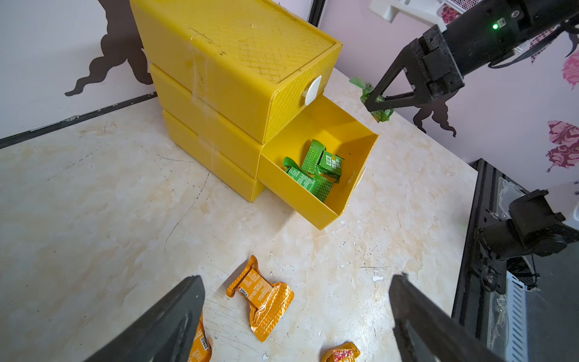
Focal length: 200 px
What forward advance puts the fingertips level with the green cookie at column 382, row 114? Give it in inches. Roughly 9 inches.
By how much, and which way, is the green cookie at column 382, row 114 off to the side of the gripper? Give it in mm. 132 millimeters right, roughly.
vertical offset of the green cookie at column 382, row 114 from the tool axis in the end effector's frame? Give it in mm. The gripper should go 27 millimeters up.
